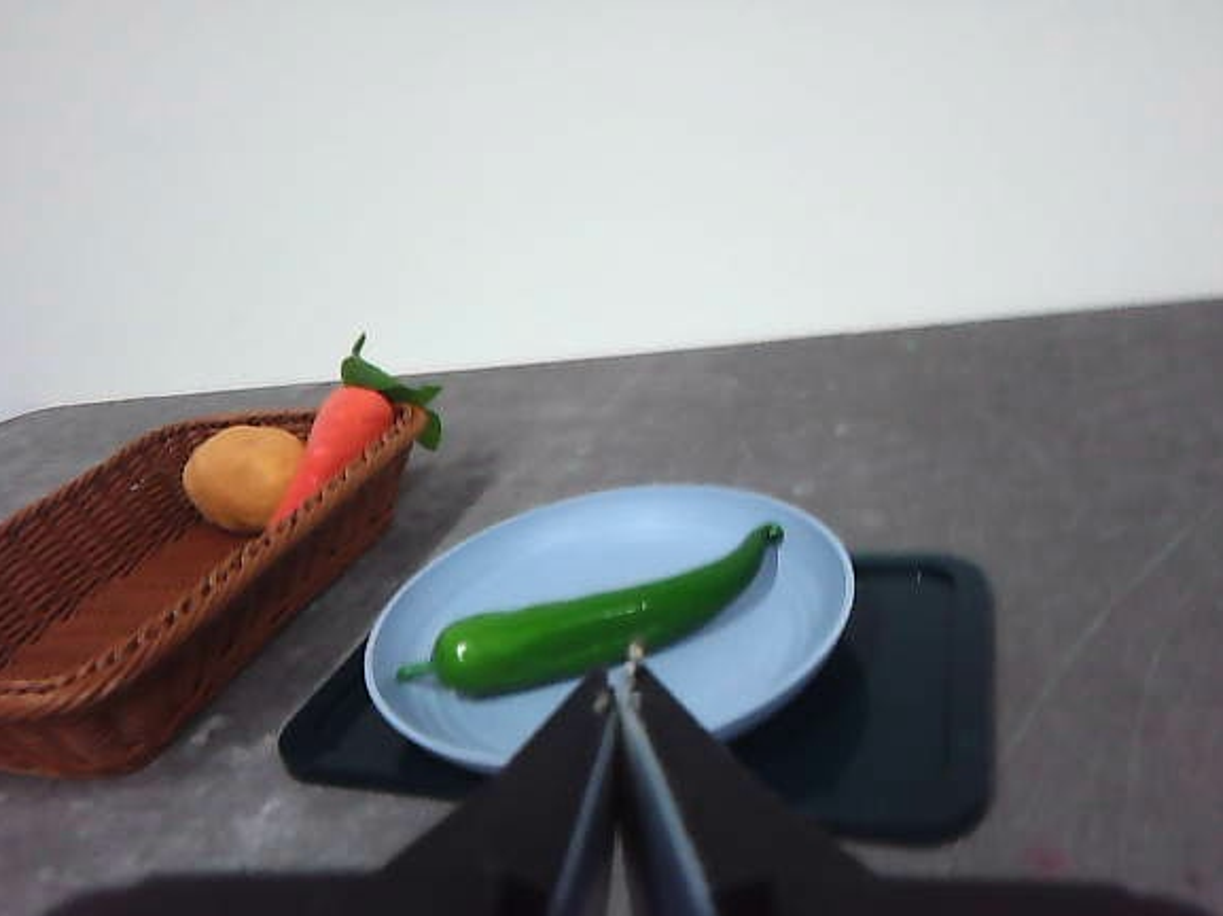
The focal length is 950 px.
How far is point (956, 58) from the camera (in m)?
0.627
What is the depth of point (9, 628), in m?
0.480
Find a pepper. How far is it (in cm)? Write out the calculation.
Pixel: (592, 620)
Opposite edges: (587, 594), (609, 665)
Size in pixels = sqrt((609 - 587)^2 + (665 - 594)^2) = 74 px
Physical size ≈ 2.9 cm
Depth = focal length * physical size / size in pixels = 950 * 2.9 / 74 = 37.2 cm
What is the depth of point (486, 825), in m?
0.086
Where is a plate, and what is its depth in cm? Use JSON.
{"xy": [562, 560], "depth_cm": 45.6}
